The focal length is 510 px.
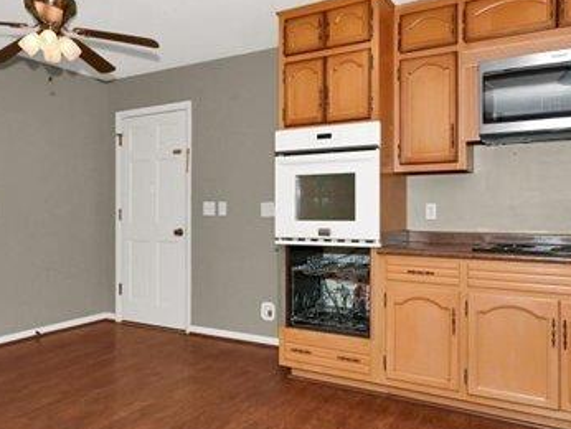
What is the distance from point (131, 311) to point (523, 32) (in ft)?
13.5

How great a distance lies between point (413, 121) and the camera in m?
3.31

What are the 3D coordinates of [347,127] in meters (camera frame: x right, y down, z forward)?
(0.38, -0.54, 3.19)

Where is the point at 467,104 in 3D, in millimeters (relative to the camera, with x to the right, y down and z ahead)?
(1110, -670, 3167)

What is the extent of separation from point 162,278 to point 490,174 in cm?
305

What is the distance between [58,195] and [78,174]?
31 cm

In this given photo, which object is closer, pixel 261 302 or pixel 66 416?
pixel 66 416

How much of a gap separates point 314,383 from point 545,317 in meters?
1.49

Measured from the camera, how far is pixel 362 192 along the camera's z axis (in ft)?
10.4

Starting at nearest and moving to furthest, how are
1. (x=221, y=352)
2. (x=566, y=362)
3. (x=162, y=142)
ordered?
(x=566, y=362)
(x=221, y=352)
(x=162, y=142)

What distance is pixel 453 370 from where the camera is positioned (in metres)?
2.96

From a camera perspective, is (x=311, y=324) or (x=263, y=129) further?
(x=263, y=129)

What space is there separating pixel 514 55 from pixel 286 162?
151 centimetres

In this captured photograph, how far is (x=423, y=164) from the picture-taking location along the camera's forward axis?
3292mm

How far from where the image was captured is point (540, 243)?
322cm

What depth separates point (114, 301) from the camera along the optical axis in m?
5.19

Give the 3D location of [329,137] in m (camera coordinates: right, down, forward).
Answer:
(0.27, -0.49, 3.26)

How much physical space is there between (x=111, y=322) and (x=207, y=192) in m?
1.73

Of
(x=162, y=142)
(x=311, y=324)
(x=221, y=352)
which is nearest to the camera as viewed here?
(x=311, y=324)

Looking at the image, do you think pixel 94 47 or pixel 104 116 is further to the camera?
pixel 104 116

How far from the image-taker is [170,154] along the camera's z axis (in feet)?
15.8

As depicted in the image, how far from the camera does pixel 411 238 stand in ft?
11.9

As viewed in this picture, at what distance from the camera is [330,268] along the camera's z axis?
3.50 meters
